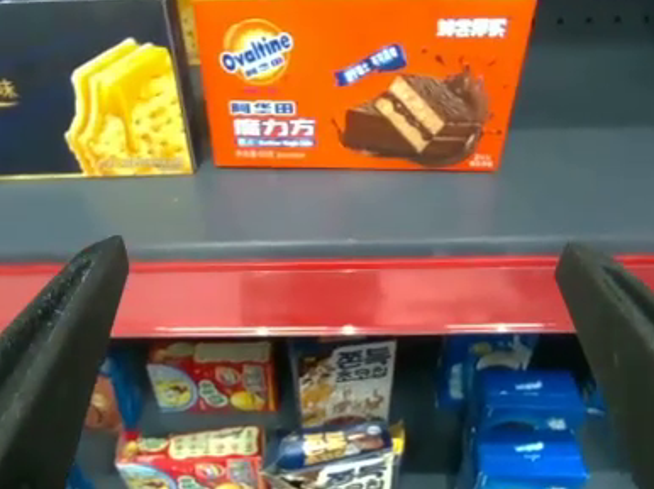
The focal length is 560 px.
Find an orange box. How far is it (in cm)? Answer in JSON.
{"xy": [360, 68], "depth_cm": 29.3}
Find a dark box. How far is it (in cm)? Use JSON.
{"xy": [39, 71], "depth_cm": 28.9}
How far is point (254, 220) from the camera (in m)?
0.296
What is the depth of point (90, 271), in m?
0.111
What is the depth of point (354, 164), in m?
0.331
